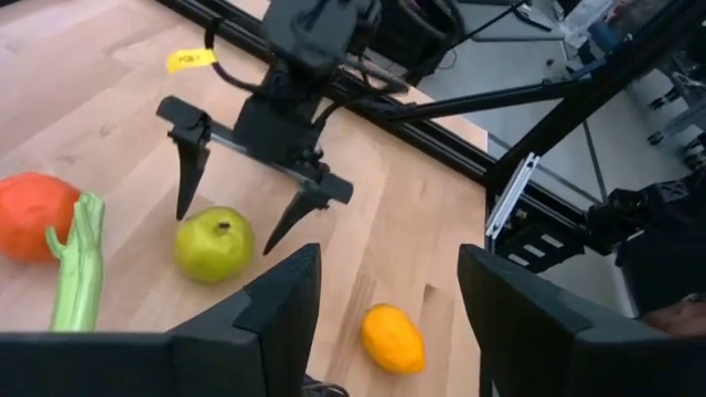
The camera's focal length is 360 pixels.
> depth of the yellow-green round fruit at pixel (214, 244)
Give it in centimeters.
31.9 cm
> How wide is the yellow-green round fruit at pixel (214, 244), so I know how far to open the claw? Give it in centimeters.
7.2 cm
